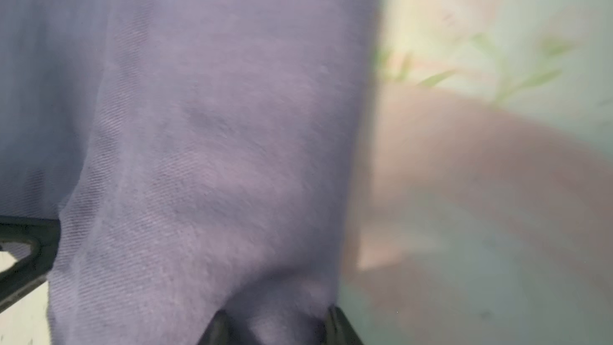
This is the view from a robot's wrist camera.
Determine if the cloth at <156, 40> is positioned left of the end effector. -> Yes
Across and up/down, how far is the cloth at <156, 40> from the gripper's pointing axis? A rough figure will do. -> Go 0.05 meters to the left and 0.07 meters up.
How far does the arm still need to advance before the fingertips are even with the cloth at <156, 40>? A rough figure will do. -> That'd be 0.08 meters.
